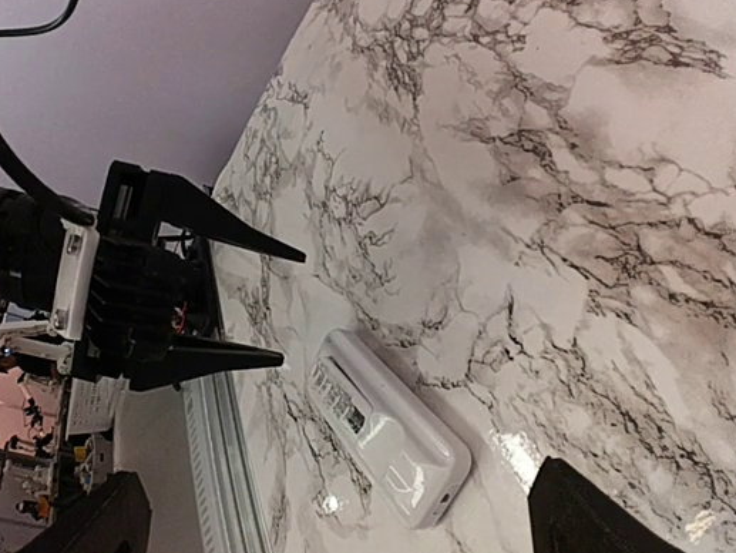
distance camera pixel <413, 381>
1: 0.252 meters
2: 0.091 meters
3: 0.054 meters
4: 0.151 meters
Answer:
1: 0.252 meters
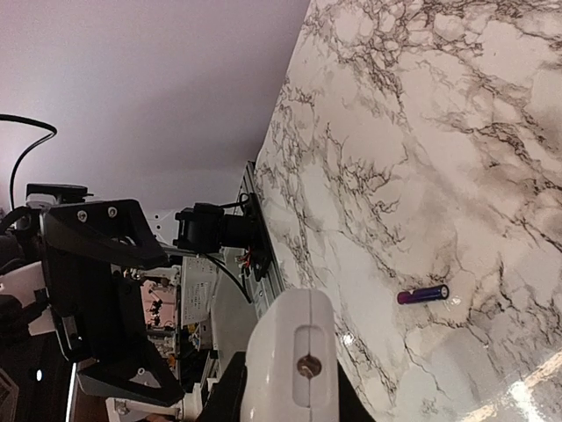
distance camera pixel <400, 176>
1: 0.235 meters
2: 0.137 meters
Answer:
1: 0.235 meters
